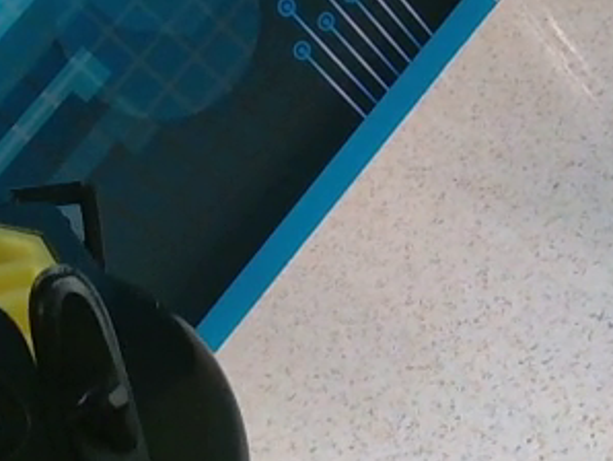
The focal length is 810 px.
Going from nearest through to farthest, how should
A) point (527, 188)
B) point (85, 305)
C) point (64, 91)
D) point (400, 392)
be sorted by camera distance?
point (85, 305) → point (400, 392) → point (527, 188) → point (64, 91)

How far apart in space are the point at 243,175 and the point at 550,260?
0.345 meters

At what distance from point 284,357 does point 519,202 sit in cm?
21.7

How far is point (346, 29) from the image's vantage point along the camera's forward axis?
0.780 metres

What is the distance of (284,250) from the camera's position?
0.761 m

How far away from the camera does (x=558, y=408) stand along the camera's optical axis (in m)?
0.436

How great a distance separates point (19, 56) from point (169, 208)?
18.5 centimetres

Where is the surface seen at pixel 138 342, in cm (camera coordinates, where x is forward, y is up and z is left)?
(9.0, -1.3, 1.9)

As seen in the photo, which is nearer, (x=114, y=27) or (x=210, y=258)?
(x=114, y=27)

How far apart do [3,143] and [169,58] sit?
0.523 feet

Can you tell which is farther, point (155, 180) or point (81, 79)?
point (155, 180)

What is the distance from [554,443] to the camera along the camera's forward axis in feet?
1.391

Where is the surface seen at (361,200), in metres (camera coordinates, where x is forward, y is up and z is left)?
(0.705, 0.026, -0.048)

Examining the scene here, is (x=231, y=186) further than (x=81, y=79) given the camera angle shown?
Yes

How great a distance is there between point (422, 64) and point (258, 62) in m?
0.168

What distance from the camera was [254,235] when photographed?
2.588ft

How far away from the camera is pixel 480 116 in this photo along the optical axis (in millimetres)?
660

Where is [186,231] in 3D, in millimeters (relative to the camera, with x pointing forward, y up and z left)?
(757, -1, 113)

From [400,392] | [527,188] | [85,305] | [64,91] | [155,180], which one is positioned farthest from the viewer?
[155,180]

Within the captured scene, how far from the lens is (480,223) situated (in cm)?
57.5

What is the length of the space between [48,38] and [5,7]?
40 millimetres

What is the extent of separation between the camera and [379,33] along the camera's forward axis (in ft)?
2.612

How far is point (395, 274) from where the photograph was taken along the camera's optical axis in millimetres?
605
